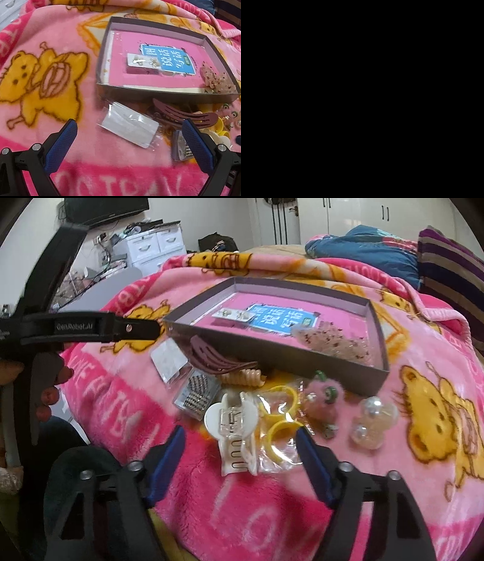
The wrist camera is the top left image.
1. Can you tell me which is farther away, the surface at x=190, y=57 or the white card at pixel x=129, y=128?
The surface at x=190, y=57
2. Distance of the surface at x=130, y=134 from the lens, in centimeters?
16.7 centimeters
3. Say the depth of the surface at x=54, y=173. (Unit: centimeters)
13.8 centimeters
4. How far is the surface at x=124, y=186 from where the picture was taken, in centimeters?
13.7 centimeters
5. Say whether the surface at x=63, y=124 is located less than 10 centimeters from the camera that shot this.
No
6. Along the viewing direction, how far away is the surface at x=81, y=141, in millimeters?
163 millimeters
